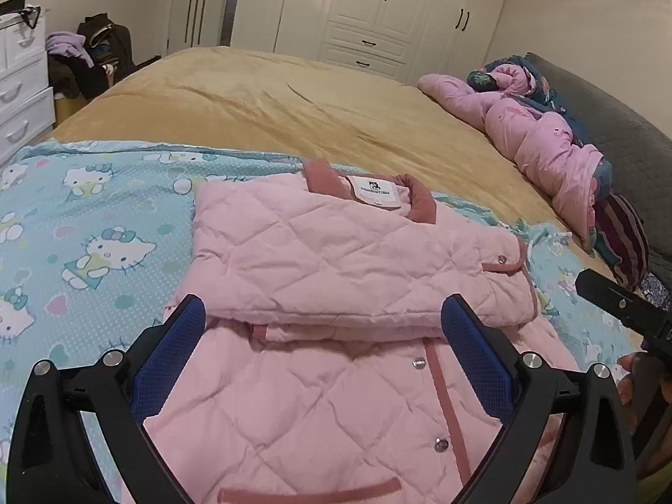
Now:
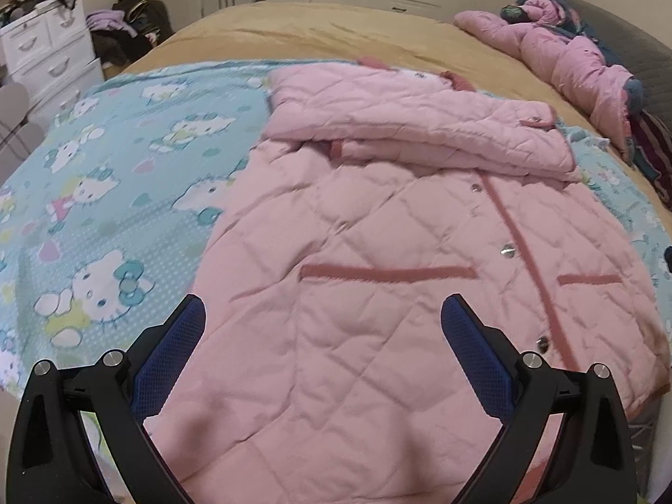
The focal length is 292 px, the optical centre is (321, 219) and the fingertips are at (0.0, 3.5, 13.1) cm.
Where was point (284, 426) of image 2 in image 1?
out of view
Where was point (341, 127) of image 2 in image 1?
[265, 313]
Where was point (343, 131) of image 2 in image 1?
[268, 317]
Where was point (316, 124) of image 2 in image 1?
[236, 307]
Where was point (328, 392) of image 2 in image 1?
out of view
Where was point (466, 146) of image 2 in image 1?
[415, 324]
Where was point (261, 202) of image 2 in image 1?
[173, 418]
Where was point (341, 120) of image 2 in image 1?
[266, 305]
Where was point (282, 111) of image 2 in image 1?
[199, 271]
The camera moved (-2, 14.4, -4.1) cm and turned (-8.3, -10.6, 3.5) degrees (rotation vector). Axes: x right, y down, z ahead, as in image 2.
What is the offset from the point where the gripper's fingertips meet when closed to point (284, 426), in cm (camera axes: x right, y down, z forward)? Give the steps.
Match in image 1: out of view, so can't triangulate
Depth by eye: about 13.3 cm
Right of the camera: about -2.1 cm
Down from the camera: about 11.7 cm
Offset = (right, down, depth) - fingertips = (-2.1, 11.7, 13.3) - (0.0, 3.5, 13.1) = (-2.1, 8.2, 0.2) cm
Is that point where the fingertips would close? no
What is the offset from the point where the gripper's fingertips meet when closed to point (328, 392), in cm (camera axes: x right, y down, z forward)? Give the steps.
Match in image 1: out of view, so can't triangulate
Depth by eye: about 14.8 cm
Right of the camera: about 0.4 cm
Down from the camera: about 10.1 cm
Offset = (right, down, depth) - fingertips = (0.4, 10.1, 14.8) - (0.0, 3.5, 13.1) = (0.4, 6.6, 1.7) cm
Is that point where the fingertips would close? no
